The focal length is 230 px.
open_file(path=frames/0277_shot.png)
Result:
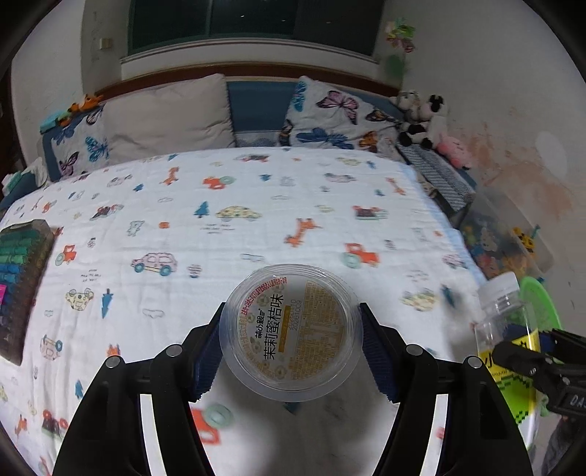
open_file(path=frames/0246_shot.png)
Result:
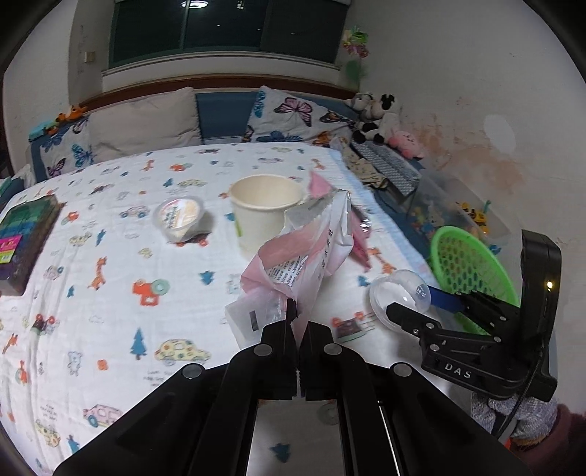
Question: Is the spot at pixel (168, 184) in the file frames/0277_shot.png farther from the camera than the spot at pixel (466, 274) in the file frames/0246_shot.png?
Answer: no

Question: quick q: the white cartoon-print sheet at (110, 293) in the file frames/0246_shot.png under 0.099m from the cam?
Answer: no

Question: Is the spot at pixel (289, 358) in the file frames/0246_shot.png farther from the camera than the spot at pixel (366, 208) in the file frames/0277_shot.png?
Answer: no

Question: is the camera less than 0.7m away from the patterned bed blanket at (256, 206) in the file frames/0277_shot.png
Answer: yes

